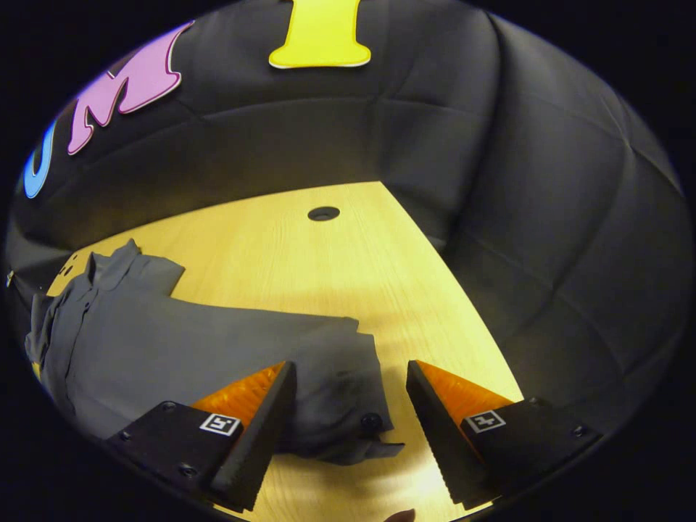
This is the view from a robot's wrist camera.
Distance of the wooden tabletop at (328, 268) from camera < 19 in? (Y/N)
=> Y
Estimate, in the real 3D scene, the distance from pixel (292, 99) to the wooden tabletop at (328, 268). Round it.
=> The actual distance between pixel (292, 99) and the wooden tabletop at (328, 268) is close to 13 in.
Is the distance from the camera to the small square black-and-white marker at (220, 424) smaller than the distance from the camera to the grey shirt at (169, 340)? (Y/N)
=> Y
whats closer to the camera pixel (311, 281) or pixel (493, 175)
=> Between pixel (311, 281) and pixel (493, 175), the one that comes first in depth is pixel (311, 281).
